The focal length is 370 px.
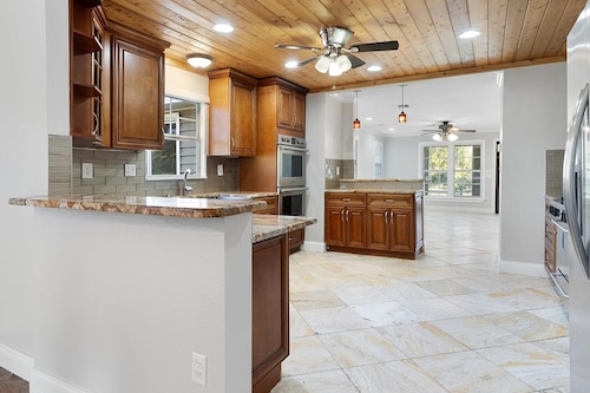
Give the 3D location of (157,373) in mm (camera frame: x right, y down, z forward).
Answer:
(-588, 753, 1618)

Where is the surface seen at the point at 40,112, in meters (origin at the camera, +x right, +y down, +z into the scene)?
(-1.37, -0.45, 1.96)

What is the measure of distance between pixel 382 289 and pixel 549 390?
180cm

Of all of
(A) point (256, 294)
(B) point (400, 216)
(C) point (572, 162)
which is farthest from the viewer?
(B) point (400, 216)

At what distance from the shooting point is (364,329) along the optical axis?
113 inches

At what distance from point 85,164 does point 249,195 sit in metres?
1.84

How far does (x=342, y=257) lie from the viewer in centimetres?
524

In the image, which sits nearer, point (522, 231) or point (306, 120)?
point (522, 231)

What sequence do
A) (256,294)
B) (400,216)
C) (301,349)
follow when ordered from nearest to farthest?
(256,294) < (301,349) < (400,216)

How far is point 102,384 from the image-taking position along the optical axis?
1.78 meters

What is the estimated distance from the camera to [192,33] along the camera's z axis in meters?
3.32

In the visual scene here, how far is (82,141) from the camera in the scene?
8.85 ft

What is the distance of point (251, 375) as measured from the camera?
1.80 m

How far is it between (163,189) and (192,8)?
200cm

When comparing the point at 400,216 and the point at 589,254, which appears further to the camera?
the point at 400,216

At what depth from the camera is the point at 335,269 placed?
460 cm

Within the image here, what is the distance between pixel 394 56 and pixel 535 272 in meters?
2.91

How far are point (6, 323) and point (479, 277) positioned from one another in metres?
4.35

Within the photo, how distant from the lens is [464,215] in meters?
10.5

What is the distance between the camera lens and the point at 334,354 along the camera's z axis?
249 centimetres

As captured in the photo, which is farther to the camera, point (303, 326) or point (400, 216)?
point (400, 216)

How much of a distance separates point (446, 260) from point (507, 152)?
1604mm

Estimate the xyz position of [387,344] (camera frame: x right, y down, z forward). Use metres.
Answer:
(0.64, 1.01, 2.66)
